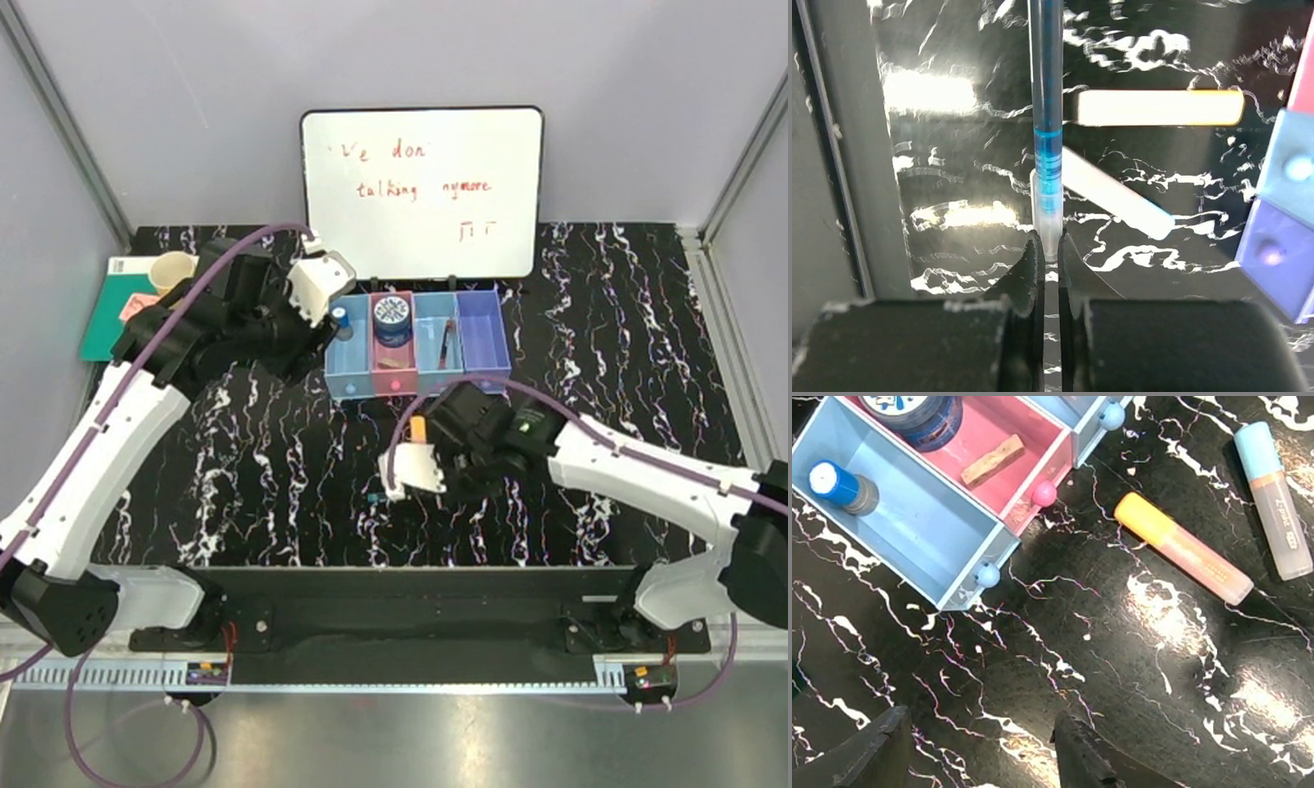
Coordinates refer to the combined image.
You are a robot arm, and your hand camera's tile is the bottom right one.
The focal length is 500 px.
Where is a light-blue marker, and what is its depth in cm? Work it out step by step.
Position in the image: (1275, 498)
Endpoints: (1249, 425), (1299, 576)
Apparent size = √((1299 − 1249)² + (576 − 425)²) = 159 px
Real size ≈ 11.7 cm
Depth = focal length × real size / apparent size = 500 × 11.7 / 159 = 36.8 cm
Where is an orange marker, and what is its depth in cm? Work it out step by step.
Position in the image: (1181, 548)
Endpoints: (1120, 502), (1245, 595)
Apparent size = √((1245 − 1120)² + (595 − 502)²) = 156 px
Real size ≈ 11.7 cm
Depth = focal length × real size / apparent size = 500 × 11.7 / 156 = 37.5 cm
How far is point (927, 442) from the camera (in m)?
0.399
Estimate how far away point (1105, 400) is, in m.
0.334
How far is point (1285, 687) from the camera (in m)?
0.380
